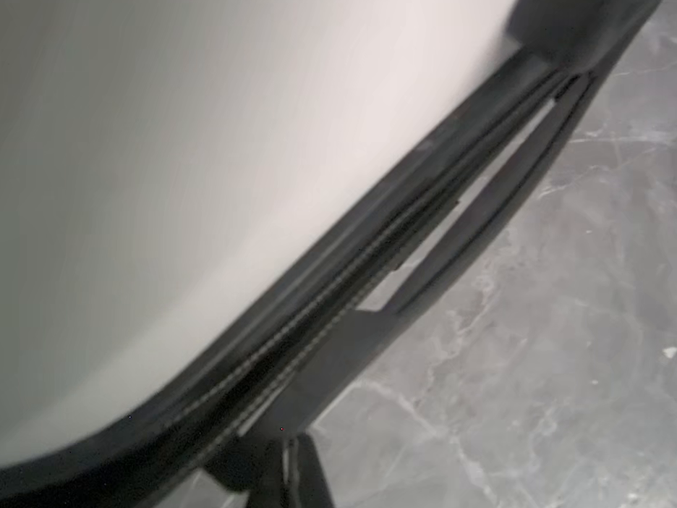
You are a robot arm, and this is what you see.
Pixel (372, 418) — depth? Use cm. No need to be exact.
20
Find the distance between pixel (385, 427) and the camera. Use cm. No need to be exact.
20
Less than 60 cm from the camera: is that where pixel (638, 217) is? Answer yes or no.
Yes
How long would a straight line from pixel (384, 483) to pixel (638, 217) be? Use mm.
164
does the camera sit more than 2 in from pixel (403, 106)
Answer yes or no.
Yes
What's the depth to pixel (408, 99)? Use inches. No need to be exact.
3
